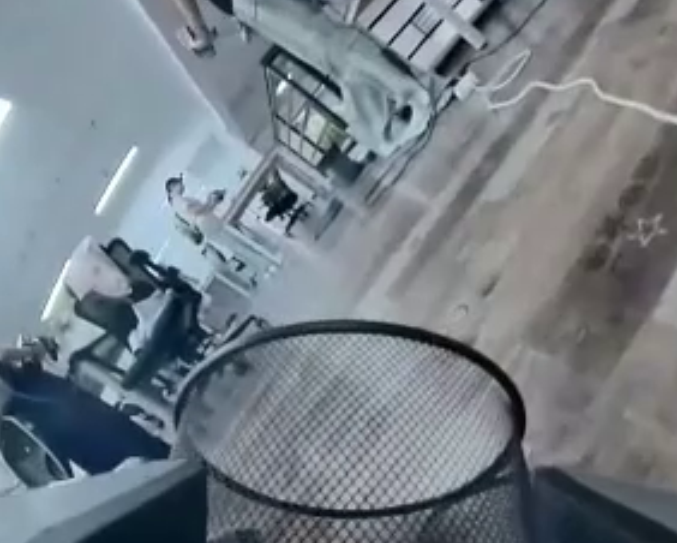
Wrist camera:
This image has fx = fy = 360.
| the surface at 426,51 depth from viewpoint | 241.5 centimeters |
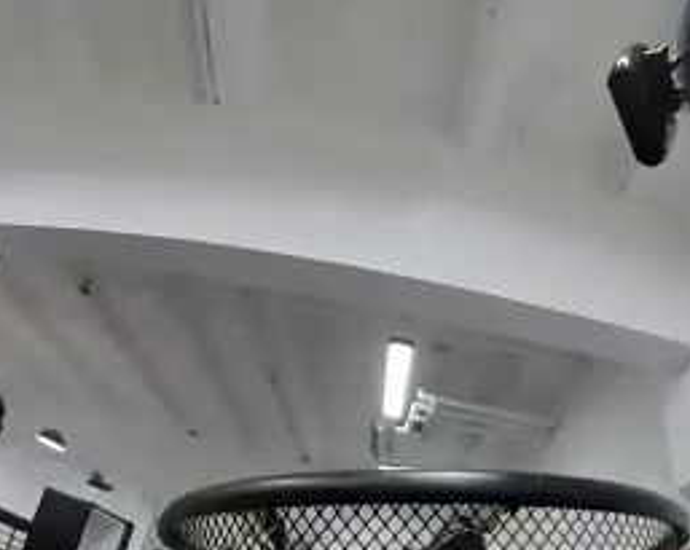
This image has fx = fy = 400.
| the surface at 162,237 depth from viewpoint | 173.9 centimeters |
